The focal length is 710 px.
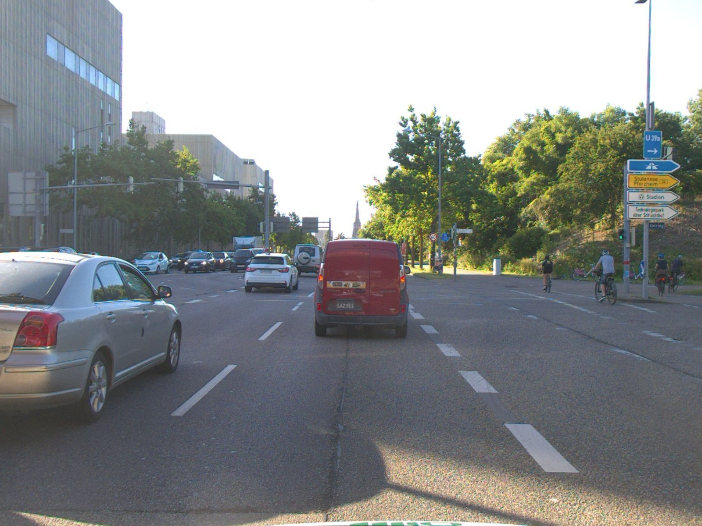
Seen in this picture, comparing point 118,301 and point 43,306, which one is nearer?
point 43,306

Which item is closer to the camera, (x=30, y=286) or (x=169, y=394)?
(x=30, y=286)

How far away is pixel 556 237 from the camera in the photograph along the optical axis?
58.4 metres

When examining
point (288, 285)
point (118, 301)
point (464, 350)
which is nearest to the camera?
point (118, 301)

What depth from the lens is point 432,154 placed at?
2048 inches

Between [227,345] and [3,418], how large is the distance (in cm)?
630

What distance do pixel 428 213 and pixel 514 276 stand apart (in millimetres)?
12040

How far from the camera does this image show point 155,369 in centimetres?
847

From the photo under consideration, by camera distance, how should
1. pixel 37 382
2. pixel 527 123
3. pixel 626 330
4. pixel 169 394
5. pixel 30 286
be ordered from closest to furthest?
pixel 37 382 → pixel 30 286 → pixel 169 394 → pixel 626 330 → pixel 527 123

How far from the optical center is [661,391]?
26.7 feet

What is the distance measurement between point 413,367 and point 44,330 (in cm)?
545

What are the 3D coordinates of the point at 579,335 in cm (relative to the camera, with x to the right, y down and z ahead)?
(445, 135, 1367)

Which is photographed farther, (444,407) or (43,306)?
(444,407)

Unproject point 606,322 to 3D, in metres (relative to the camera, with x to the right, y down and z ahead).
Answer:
(5.90, 1.31, 16.22)

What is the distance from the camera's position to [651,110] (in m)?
66.4

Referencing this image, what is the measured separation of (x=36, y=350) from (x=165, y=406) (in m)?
1.88

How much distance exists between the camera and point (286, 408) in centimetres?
694

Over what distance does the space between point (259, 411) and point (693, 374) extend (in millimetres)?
6024

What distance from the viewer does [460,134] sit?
53.3 m

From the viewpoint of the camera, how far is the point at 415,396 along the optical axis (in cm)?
765

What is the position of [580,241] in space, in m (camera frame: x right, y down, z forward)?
(17.32, -1.52, 52.95)

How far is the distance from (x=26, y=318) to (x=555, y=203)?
59.4 m

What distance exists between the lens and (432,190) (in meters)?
53.7
